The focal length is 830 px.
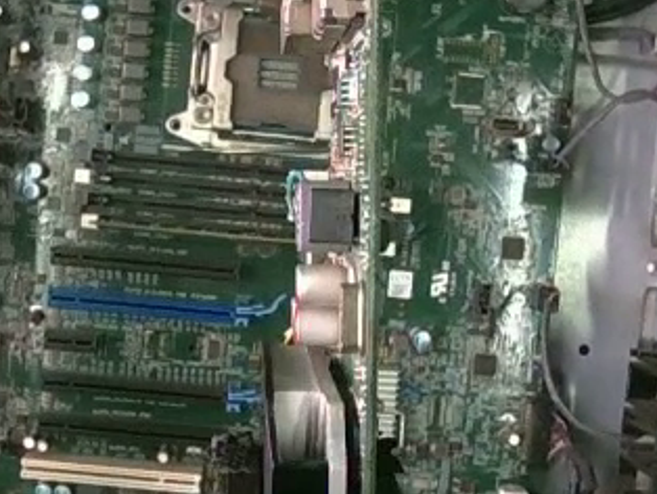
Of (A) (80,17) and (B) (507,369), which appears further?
(B) (507,369)

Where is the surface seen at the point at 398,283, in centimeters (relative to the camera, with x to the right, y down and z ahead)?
(3.3, 1.8, 40.3)

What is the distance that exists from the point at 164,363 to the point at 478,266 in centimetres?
15.9

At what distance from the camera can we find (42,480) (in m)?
0.39

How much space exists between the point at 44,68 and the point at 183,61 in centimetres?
6.6

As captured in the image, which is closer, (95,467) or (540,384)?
(95,467)

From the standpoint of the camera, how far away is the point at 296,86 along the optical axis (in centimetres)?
39.1

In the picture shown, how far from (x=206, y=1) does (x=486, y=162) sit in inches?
6.09

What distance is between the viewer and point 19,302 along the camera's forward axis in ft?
1.27

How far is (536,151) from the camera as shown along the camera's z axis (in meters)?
0.41

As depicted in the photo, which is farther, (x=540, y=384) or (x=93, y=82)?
(x=540, y=384)

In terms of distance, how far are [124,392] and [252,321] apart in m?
0.07

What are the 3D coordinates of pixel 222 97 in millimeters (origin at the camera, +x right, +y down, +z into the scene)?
(-50, -71, 385)

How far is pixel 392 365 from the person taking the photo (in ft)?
1.33

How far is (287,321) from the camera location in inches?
15.62

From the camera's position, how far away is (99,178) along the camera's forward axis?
14.93 inches

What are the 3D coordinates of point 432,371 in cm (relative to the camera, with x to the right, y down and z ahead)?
(5.0, 6.0, 40.7)

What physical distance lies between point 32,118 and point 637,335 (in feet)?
1.05

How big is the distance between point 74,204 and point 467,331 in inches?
7.84

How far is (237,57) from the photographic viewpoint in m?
0.39

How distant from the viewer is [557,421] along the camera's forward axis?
0.41 meters
